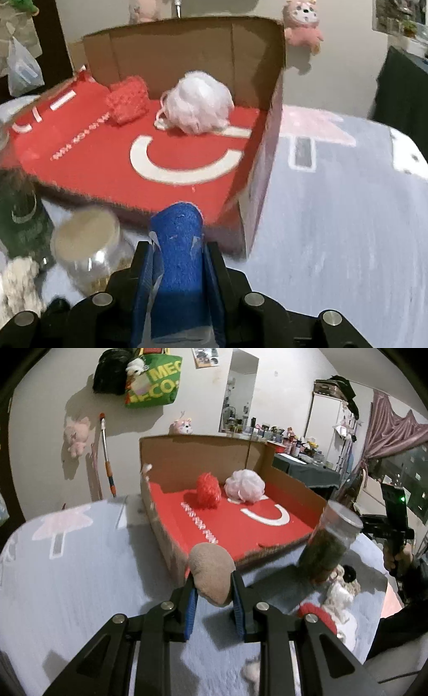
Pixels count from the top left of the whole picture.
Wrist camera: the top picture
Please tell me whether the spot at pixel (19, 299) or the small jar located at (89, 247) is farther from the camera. The spot at pixel (19, 299)
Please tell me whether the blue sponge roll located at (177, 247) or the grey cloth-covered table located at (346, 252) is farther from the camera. The grey cloth-covered table
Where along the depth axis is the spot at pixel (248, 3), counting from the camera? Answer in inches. 39.0 in
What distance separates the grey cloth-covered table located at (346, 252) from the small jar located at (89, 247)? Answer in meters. 0.188 m
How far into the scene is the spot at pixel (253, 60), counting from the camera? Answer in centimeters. 33.8 cm
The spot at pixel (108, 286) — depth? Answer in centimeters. 7.9 cm
